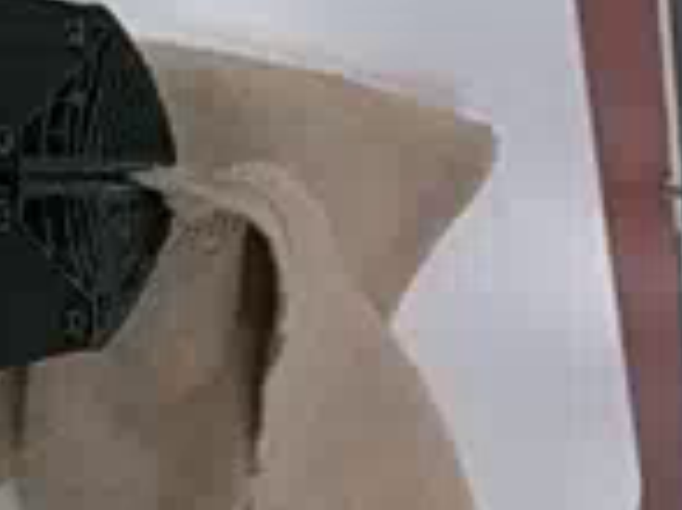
[INFO] camera distance difference point (628, 266) vs the towel at (155, 479): 305.7 cm
[INFO] camera distance difference point (596, 2) vs point (572, 146): 214.0 cm
[INFO] camera distance difference point (679, 299) vs point (169, 503): 367.5 cm
[INFO] spatial distance point (220, 303) to the towel at (155, 479): 6.1 cm
[INFO] point (220, 303) camera range: 35.1 cm
[INFO] point (225, 99) z distance from camera: 35.4 cm
